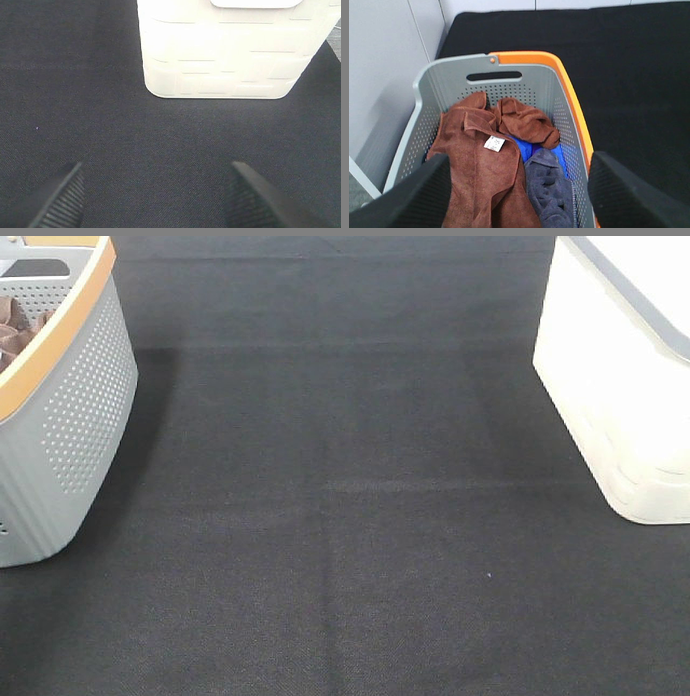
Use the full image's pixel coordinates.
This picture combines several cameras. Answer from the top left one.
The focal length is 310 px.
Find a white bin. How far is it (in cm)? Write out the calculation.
Pixel: (234, 33)
Edges: (140, 31), (330, 31)
Size in pixels = 330 - 140 = 190 px
True size ≈ 21.3 cm
Depth = focal length × true size / size in pixels = 310 × 21.3 / 190 = 34.8 cm
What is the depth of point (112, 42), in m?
0.521
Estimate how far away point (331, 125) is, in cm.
42.6
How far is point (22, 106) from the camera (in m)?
0.436
